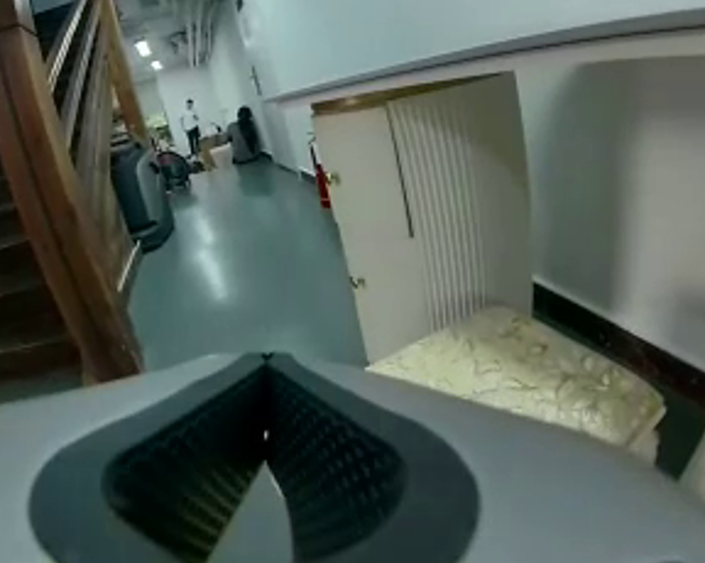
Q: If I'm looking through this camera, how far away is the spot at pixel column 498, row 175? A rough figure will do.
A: 58 centimetres
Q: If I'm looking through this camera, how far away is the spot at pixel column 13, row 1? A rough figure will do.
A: 54 centimetres
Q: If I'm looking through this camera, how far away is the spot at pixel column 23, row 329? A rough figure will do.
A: 115 centimetres
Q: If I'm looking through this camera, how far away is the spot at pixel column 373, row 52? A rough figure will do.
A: 136 centimetres
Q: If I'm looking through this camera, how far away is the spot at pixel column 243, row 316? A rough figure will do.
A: 150 centimetres
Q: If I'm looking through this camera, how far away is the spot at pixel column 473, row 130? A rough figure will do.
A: 54 centimetres
